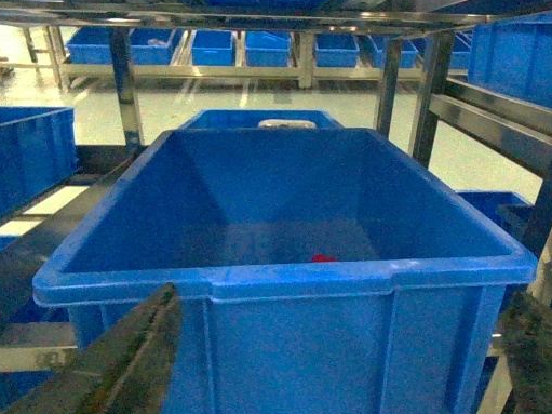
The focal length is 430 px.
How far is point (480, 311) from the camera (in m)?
0.319
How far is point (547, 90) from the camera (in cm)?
83.5
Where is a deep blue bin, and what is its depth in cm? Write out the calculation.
Position in the image: (365, 344)
Edge pixels: (35, 291), (507, 286)
Size in the image = √((507 - 35)² + (291 - 286)²) = 472 px
Actual size ≈ 32.2 cm
Depth = focal length · actual size / size in the image = 430 · 32.2 / 472 = 29.3 cm
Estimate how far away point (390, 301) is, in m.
0.303
